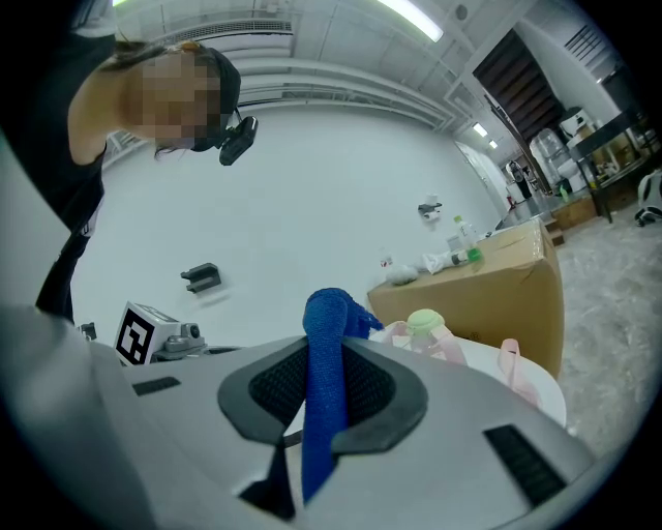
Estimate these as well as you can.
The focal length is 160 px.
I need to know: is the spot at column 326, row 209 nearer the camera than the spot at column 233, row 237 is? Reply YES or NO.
NO.
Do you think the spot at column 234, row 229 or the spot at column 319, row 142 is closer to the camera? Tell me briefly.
That would be the spot at column 234, row 229.
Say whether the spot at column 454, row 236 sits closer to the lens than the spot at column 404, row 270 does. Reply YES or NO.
NO.
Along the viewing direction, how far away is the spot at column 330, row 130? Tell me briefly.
Somewhere near 1.275 m.
